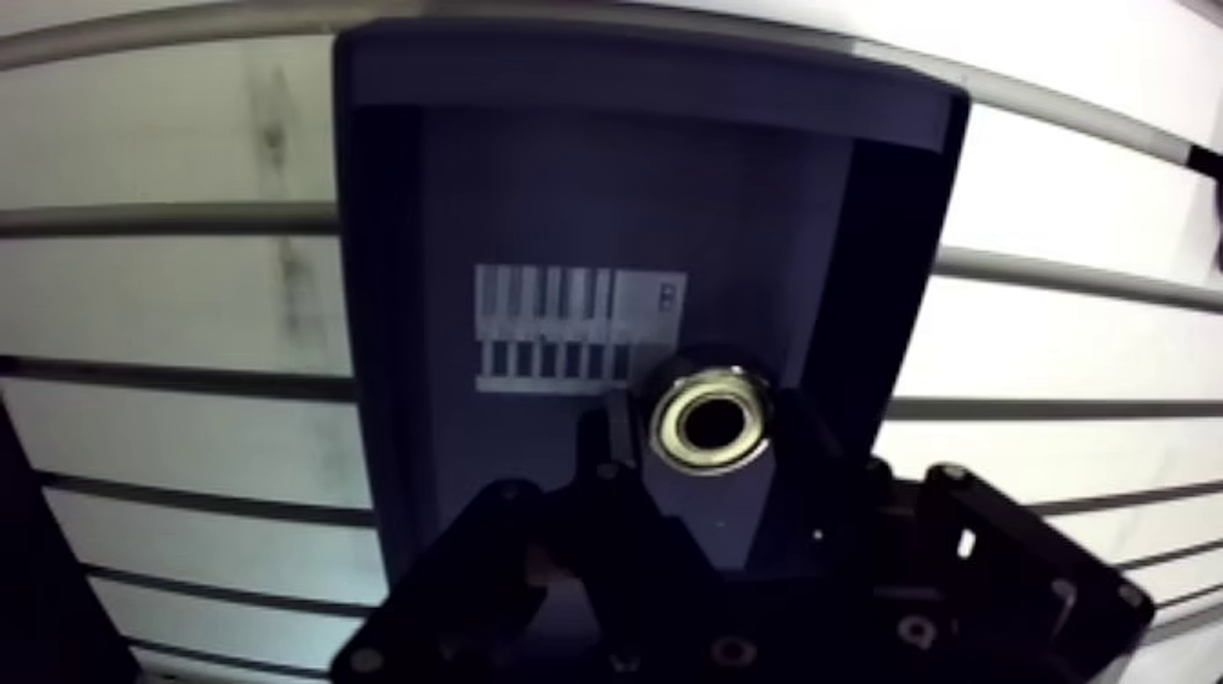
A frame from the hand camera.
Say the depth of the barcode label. 17.2 cm.
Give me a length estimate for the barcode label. 5.0 cm.
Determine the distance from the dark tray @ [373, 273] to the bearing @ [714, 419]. 9.4 cm.
